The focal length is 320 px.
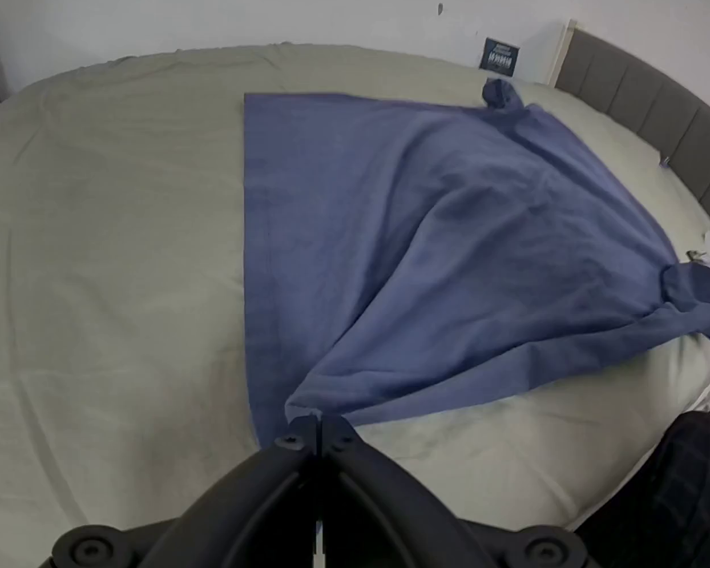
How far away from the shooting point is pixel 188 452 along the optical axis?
14.5 cm

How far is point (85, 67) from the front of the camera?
2.064 ft

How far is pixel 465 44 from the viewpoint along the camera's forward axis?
98.9cm

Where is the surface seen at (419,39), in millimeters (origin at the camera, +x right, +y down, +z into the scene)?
(258, -880, 952)

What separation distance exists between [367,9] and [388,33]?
0.388 feet

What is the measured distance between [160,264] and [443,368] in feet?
0.71

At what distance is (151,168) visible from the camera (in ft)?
0.94

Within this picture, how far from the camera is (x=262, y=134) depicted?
13.72 inches

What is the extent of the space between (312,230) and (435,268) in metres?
0.10

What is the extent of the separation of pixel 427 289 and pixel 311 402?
4.63 inches

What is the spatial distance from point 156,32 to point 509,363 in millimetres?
1240

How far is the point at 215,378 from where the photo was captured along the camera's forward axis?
174 millimetres

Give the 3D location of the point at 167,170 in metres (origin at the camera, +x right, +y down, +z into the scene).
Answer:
(-0.192, -0.119, 0.285)

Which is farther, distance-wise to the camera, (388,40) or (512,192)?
(388,40)

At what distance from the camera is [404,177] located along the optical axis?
328 mm

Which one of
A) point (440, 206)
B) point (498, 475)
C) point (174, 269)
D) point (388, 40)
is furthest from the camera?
point (388, 40)

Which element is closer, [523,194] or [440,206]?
[440,206]

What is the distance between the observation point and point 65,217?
0.22 m

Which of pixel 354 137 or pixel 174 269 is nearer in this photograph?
pixel 174 269

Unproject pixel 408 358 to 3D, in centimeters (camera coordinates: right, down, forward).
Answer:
(3.4, 4.7, 20.1)

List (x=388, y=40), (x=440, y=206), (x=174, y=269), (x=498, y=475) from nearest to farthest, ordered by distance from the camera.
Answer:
(x=498, y=475)
(x=174, y=269)
(x=440, y=206)
(x=388, y=40)

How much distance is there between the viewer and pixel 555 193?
1.228 ft

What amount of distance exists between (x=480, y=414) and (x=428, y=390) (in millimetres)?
42
